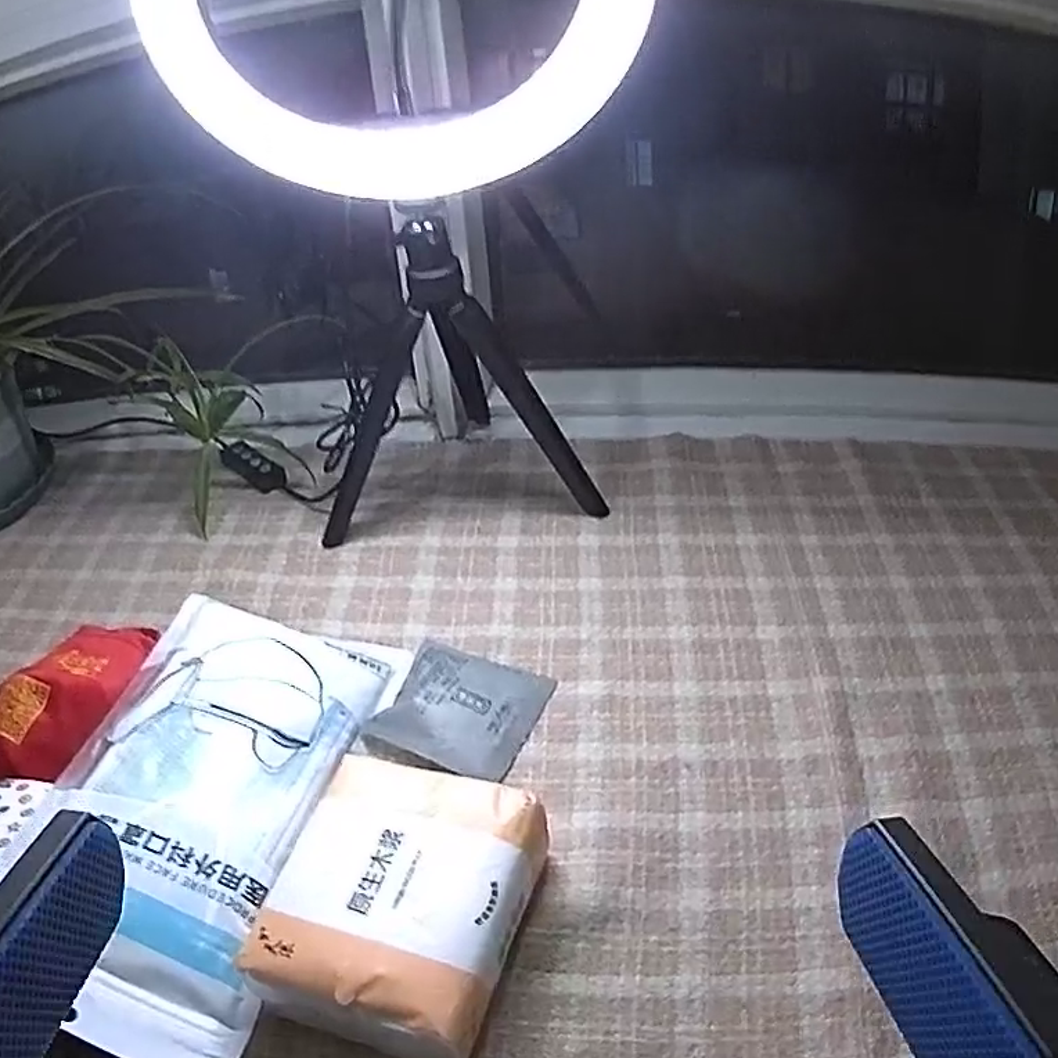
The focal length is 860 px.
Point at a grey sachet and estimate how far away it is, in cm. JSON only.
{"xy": [460, 705], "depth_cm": 40.4}
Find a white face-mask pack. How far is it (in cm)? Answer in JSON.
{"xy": [211, 830], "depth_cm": 33.1}
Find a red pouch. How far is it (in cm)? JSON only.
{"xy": [58, 698], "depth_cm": 38.4}
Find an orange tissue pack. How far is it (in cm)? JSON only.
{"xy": [405, 913], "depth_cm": 28.4}
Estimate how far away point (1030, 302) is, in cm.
54.3
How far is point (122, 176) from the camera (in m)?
0.563
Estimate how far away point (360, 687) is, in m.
0.421
